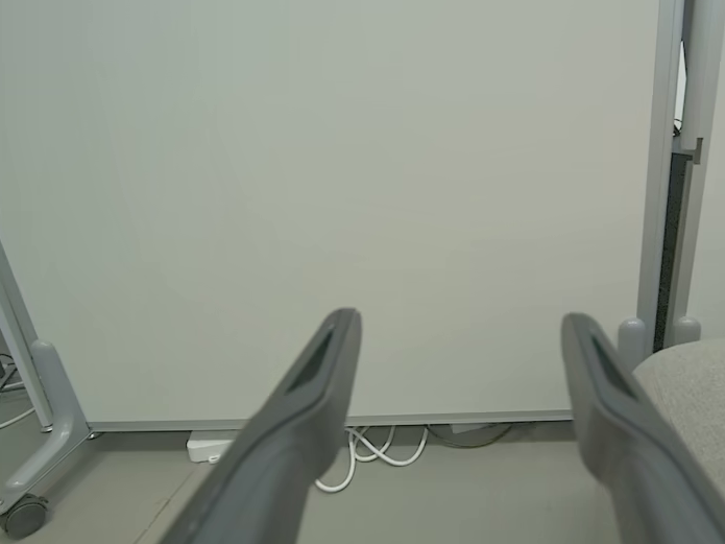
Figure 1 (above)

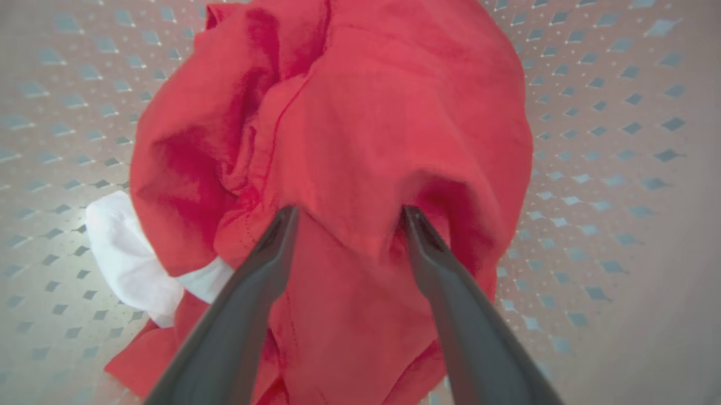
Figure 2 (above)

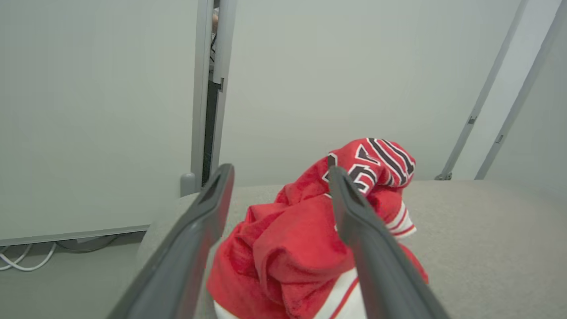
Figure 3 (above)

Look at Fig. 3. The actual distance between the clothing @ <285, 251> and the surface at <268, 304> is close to 6.1 cm.
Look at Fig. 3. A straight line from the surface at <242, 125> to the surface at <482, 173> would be 90.7 cm long.
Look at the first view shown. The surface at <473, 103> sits 66.2 cm from the camera.
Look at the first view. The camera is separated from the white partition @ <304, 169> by 74.5 cm.
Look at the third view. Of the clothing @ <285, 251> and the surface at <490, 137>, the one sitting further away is the surface at <490, 137>.
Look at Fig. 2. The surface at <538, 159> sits 15.0 cm from the camera.
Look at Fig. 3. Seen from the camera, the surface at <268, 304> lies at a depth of 18.6 cm.
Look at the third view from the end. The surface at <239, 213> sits 79.0 cm from the camera.
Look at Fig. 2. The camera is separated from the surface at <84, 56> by 10.2 cm.
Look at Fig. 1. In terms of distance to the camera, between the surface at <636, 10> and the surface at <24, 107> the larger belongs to the surface at <24, 107>.
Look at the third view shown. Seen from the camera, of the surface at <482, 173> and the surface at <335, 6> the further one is the surface at <482, 173>.
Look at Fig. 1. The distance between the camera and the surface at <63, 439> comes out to 96.2 cm.
